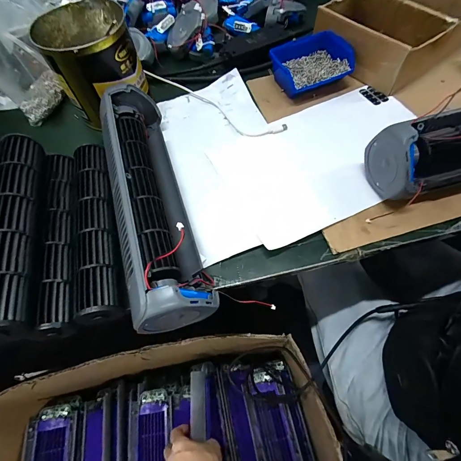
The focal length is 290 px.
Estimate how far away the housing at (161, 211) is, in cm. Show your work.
Opposite edges: (131, 85), (176, 329)
Real size ≈ 28.8 cm
Size in the image = sqrt((176 - 131)^2 + (329 - 85)^2) = 248 px
Depth = focal length * real size / size in the image = 290 * 28.8 / 248 = 33.7 cm
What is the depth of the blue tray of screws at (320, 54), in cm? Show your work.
Opposite edges: (274, 78), (353, 48)
Real size ≈ 13.4 cm
Size in the image = sqrt((353 - 274)^2 + (78 - 48)^2) = 85 px
Depth = focal length * real size / size in the image = 290 * 13.4 / 85 = 45.7 cm
